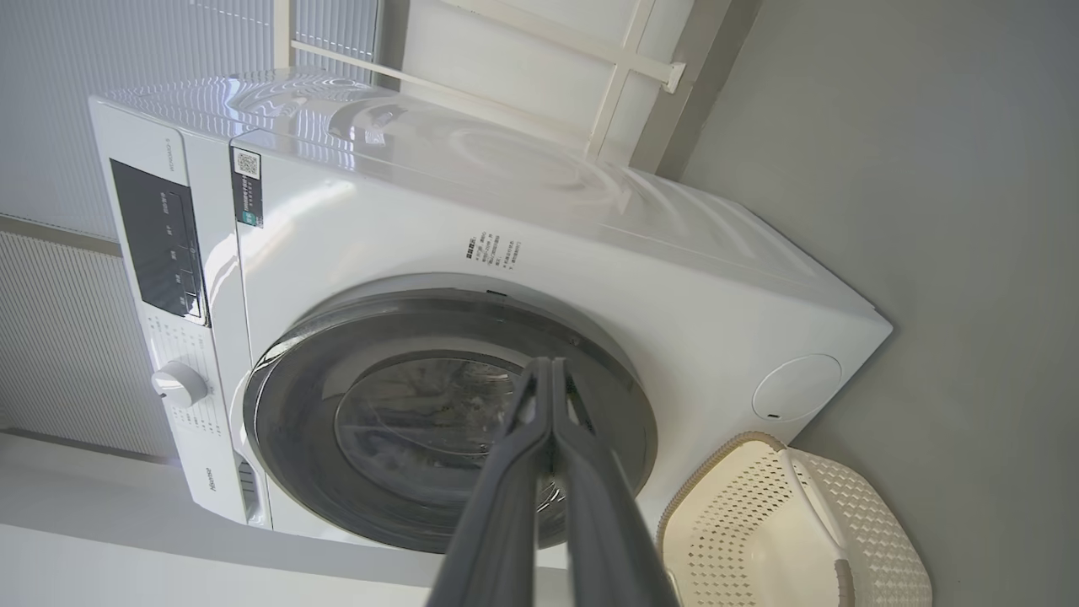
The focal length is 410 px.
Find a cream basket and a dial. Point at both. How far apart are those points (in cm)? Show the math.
Cream basket: at (844, 539), depth ≈ 33.3 cm
Dial: at (178, 384), depth ≈ 43.4 cm
Gap in the image plane ≈ 65.7 cm
Depth gap = 43.4 - 33.3 = 10.1 cm
Total distance = √(gap in the image plane² + depth gap²) = √(65.7² + 10.1²) = 66.5 cm
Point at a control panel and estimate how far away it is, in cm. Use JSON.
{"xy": [161, 241], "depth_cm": 35.4}
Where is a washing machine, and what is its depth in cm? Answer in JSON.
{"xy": [589, 277], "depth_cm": 38.3}
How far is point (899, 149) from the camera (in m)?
0.491
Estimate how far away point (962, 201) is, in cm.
40.9
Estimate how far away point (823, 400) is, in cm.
47.9
